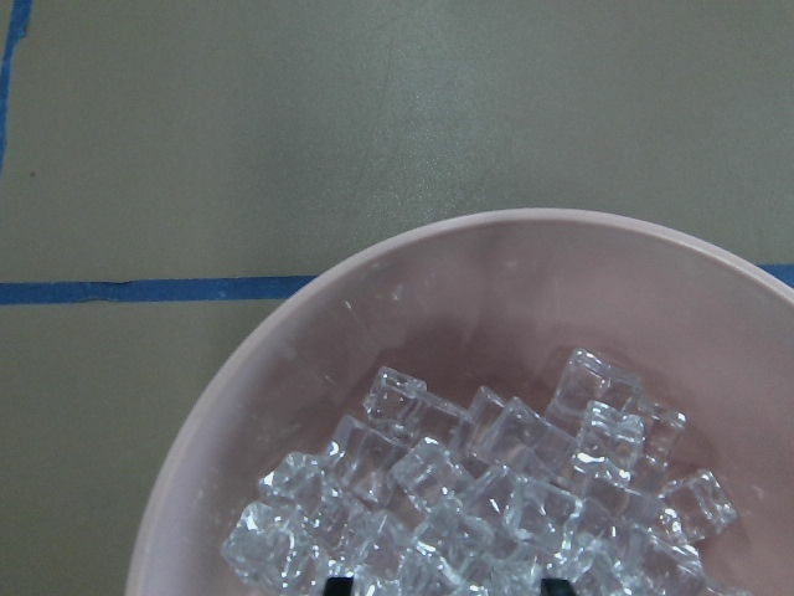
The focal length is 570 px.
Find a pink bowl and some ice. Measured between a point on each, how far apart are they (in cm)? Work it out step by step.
Pink bowl: at (464, 303), depth: about 18.8 cm
Ice: at (699, 509), depth: about 19.7 cm
Gap across the image: about 10.8 cm
Depth gap = 19.7 - 18.8 = 0.9 cm
Total distance = sqrt(gap across the image^2 + depth gap^2) = sqrt(10.8^2 + 0.9^2) = 10.8 cm
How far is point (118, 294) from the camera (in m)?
0.25
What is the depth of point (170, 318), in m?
0.25
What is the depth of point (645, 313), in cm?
17.9
